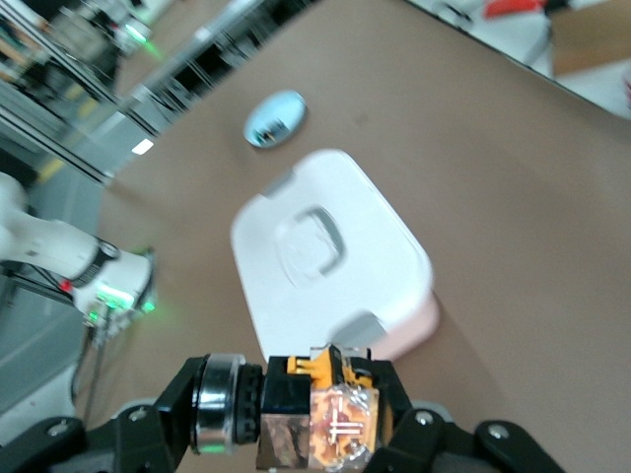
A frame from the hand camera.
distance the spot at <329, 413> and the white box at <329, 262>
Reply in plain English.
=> approx 39.1 cm
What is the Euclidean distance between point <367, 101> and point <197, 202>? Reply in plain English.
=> Approximately 51.8 cm.
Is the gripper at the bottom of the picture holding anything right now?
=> Yes, it appears to be holding a small clear container with orange and yellow contents.
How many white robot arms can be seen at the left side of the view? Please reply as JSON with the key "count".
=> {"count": 1}
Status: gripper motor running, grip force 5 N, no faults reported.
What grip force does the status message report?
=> The status message reports a grip force of 5 N.
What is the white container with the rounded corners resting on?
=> A brown tabletop
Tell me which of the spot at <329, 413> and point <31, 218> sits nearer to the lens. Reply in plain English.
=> It's the spot at <329, 413>.
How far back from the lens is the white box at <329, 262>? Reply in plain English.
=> 52.0 cm from the camera.
